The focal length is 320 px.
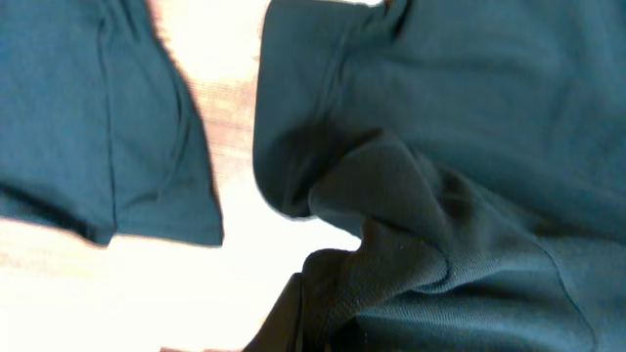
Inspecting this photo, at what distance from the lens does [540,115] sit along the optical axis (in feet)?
0.850

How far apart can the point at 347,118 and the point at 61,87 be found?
24.7cm

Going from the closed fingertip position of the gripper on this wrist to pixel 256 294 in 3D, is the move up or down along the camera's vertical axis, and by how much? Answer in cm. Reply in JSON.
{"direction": "down", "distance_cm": 9.5}

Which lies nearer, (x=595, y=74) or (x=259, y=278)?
(x=595, y=74)

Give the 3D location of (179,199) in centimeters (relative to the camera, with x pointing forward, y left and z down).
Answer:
(30.1, 12.8, 2.2)

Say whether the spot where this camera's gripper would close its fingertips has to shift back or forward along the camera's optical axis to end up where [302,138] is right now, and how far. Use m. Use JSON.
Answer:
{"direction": "forward", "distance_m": 0.177}

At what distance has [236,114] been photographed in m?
0.277

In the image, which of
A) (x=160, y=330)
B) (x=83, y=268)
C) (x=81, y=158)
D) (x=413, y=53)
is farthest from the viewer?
(x=160, y=330)

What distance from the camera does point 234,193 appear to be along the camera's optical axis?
0.304m

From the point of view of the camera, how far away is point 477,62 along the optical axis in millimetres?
247

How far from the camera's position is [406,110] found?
26.2 cm

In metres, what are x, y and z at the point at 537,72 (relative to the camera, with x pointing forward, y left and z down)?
(0.247, -0.175, -0.082)

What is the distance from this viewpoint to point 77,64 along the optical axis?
260 millimetres

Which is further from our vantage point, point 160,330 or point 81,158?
point 160,330

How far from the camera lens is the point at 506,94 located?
255mm

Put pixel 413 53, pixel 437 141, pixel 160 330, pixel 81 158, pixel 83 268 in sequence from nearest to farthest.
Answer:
pixel 413 53
pixel 437 141
pixel 81 158
pixel 83 268
pixel 160 330

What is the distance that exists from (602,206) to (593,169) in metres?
0.038

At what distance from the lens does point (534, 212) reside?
284mm

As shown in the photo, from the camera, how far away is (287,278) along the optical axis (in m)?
0.335

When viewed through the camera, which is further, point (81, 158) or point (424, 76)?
point (81, 158)

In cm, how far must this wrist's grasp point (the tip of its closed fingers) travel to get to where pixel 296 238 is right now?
22.4

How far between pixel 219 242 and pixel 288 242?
0.069 m

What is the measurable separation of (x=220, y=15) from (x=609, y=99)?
316mm

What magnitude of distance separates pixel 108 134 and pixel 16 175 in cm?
11.0

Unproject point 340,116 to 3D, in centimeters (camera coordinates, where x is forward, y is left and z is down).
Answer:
(26.7, -2.2, -5.0)

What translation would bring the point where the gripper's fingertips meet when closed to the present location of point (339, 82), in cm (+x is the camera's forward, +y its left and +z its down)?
(16.3, -2.2, -11.0)

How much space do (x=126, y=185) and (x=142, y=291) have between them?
0.442 ft
